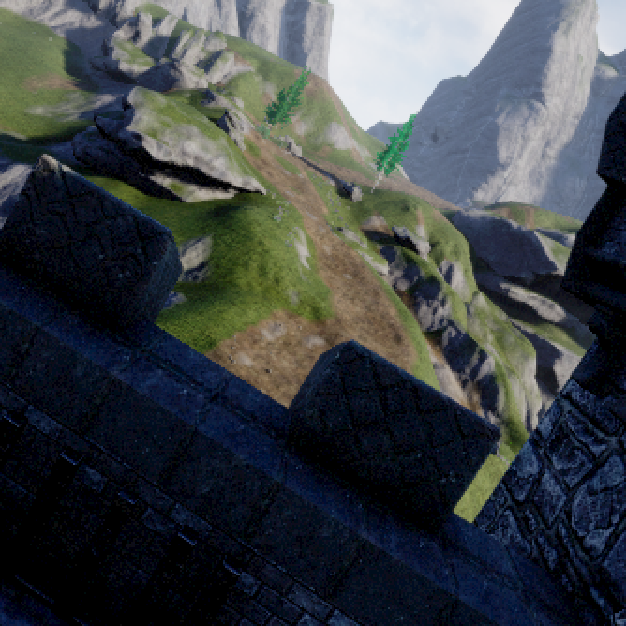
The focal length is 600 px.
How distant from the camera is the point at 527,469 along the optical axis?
7312 mm

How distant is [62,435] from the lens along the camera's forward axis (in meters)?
4.52

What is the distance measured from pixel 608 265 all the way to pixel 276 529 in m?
4.50

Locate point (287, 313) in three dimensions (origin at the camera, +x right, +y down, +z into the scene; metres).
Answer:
(-1.82, -0.24, 38.40)

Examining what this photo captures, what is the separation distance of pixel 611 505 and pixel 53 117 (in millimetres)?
67205

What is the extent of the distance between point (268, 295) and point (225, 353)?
8.44 meters

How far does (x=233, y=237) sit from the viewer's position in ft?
134

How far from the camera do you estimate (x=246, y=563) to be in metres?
4.63

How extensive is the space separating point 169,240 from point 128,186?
4387 cm

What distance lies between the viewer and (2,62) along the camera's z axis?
212 ft

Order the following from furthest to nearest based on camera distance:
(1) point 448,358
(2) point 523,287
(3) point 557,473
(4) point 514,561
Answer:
(2) point 523,287, (1) point 448,358, (3) point 557,473, (4) point 514,561

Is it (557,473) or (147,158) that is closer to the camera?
(557,473)

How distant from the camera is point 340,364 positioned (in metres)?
4.93

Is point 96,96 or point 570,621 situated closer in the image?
point 570,621

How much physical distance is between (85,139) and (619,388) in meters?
50.2

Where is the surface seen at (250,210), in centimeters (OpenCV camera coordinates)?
(-489, -788, 4400)

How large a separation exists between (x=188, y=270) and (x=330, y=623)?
115 feet

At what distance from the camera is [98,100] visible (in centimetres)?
6584

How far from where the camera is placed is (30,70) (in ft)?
216

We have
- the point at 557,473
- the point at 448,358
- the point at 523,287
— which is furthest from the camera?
the point at 523,287

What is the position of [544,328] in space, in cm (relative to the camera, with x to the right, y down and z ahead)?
(2708, 102, 7657)

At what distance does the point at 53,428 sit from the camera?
4.52m

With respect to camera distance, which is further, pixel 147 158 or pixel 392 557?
pixel 147 158
